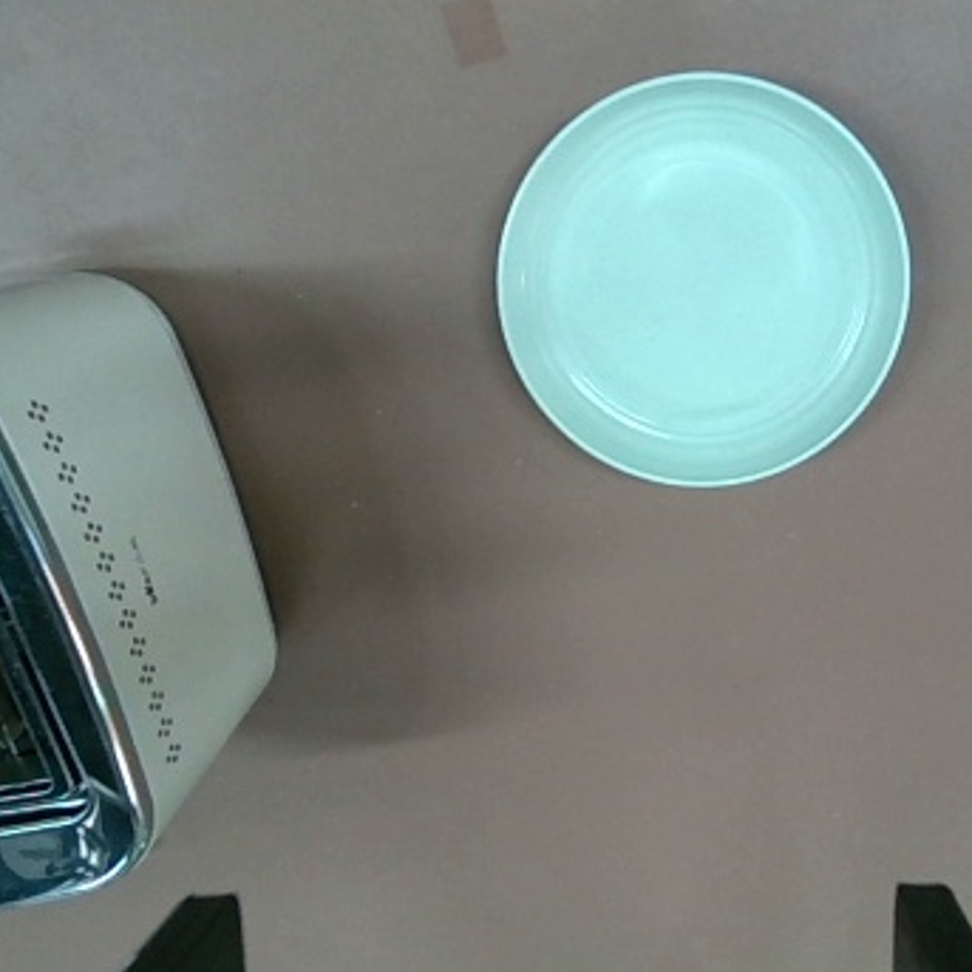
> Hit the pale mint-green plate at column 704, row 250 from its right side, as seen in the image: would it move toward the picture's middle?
Yes
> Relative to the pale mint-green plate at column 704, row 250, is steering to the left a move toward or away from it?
Away from
